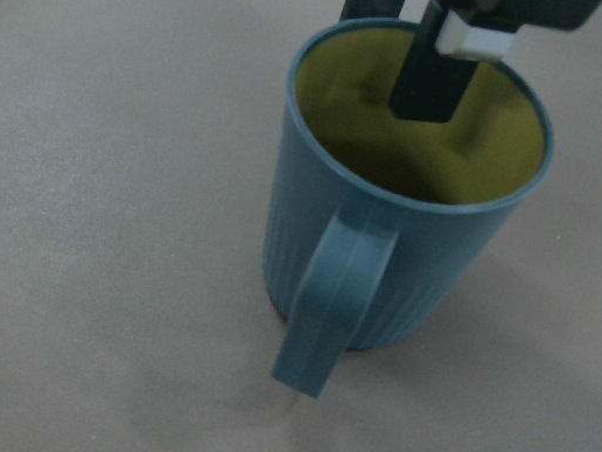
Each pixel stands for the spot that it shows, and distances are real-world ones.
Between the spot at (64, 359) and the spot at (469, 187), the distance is 161 mm.
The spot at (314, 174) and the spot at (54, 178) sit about 139 mm from each other.
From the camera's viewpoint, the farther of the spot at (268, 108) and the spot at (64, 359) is the spot at (268, 108).
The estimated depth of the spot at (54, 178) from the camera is 239 mm.
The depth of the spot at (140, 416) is 187 mm.
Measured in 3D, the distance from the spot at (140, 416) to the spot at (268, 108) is 166 mm.
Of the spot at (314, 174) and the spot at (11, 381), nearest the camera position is the spot at (314, 174).
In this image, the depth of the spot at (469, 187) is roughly 208 mm.
